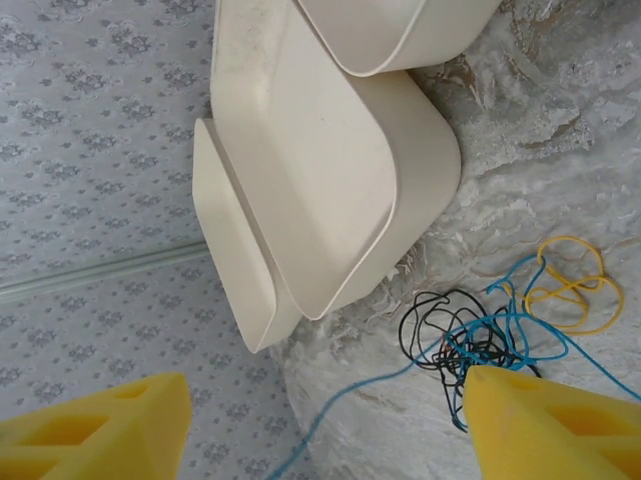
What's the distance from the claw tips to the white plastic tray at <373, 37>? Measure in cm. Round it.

28 centimetres from the fingertips.

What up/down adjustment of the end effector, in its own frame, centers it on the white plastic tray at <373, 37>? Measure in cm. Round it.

Move 9 centimetres up.

